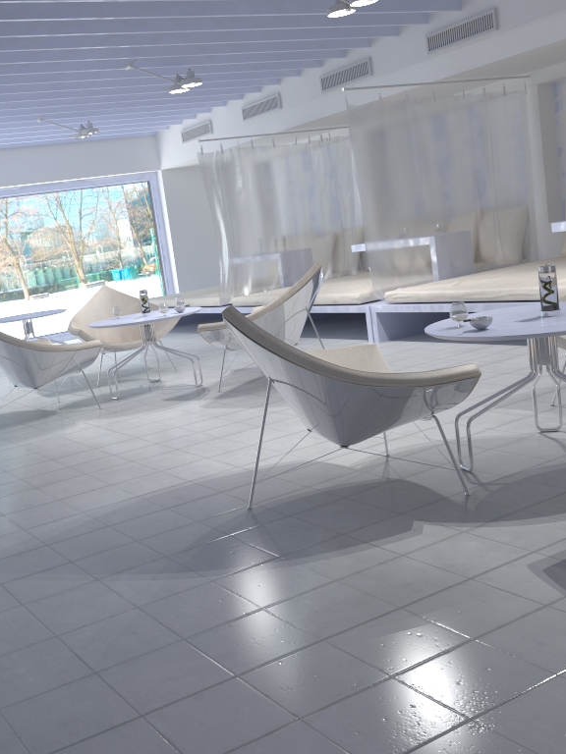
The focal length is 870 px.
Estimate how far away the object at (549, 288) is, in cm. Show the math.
Opposite edges: (546, 264), (550, 312)
Physical span ≈ 17.9 cm
Span in pixels = √((550 − 546)² + (312 − 264)²) = 48 px
Depth = focal length × physical span ÷ span in pixels = 870 × 17.9 ÷ 48 = 324.4 cm
